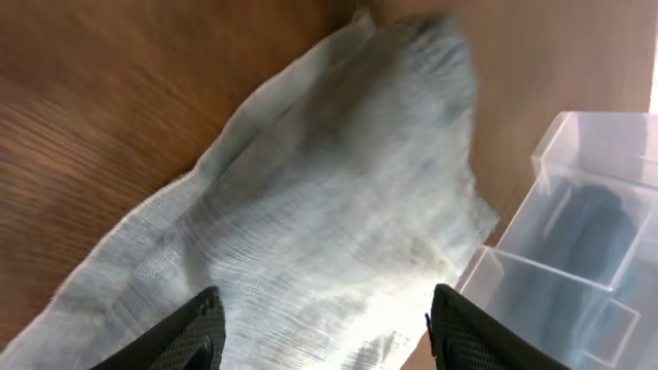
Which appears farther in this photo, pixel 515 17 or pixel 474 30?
pixel 515 17

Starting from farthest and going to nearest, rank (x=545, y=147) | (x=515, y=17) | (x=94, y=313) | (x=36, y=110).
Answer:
(x=545, y=147) → (x=515, y=17) → (x=94, y=313) → (x=36, y=110)

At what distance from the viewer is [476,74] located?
0.720ft

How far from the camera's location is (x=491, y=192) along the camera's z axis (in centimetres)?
28.4

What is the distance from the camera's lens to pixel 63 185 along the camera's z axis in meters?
0.11

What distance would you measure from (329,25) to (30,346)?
16.6 cm

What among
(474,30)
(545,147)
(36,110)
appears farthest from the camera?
(545,147)

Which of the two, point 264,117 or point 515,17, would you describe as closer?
point 264,117

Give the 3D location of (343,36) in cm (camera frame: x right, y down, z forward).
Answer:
(0.6, -6.6, 14.8)

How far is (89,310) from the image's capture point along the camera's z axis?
12.2 cm

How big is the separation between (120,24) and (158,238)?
0.247 ft

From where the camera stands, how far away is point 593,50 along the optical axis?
1.050ft

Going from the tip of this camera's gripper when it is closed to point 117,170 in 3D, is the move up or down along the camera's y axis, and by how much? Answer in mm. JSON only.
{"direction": "up", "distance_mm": 39}

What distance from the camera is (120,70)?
0.11 meters

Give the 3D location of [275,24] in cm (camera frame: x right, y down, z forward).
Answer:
(-2.2, -6.4, 13.1)

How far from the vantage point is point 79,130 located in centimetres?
10.5

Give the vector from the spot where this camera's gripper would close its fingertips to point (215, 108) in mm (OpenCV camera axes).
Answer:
(-43, -63, 32)

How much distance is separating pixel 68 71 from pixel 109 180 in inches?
1.41

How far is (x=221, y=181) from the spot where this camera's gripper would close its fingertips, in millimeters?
65

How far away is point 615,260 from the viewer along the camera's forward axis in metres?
0.24

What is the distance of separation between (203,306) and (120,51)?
0.274 feet

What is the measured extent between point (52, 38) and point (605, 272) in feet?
1.11

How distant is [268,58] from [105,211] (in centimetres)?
8.3

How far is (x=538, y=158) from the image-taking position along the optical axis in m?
0.31

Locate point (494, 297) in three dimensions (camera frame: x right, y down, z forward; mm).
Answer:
(140, 97, 286)

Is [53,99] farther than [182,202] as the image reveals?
No

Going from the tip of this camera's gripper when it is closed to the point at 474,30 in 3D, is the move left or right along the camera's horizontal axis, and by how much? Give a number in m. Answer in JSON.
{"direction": "right", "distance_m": 0.089}
